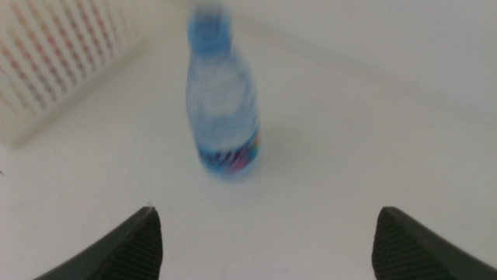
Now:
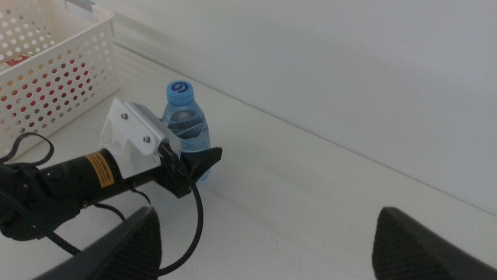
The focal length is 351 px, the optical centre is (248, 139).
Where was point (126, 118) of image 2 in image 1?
moved
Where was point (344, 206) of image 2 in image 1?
[447, 200]
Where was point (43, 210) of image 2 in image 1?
moved
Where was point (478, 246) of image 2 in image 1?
out of view
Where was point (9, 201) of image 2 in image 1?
moved
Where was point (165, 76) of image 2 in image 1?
hidden
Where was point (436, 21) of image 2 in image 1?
out of view
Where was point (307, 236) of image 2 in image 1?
hidden
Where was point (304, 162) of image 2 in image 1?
[382, 140]
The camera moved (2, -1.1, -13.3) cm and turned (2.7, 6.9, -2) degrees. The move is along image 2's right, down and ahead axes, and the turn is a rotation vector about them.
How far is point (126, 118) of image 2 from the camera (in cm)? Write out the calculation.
Same point in image 1: it moved, so can't triangulate
Estimated depth: about 37.6 cm
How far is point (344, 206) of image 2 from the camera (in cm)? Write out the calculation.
Same point in image 1: (447, 200)
Lens distortion: small
Corrected for the turn = (447, 200) rotated by (-2.7, -6.9, 2) degrees = (394, 219)
Disparity in x = 394 - 344 = 50 px
Pixels from centre = 394 - 248 = 146 px
Depth = (focal length * move right - pixels from centre * move ahead) / disparity = (351 * 2 - 146 * (-13.3)) / 50 = (702 - (-1941.8)) / 50 = 2643.8 / 50 = 52.9 cm
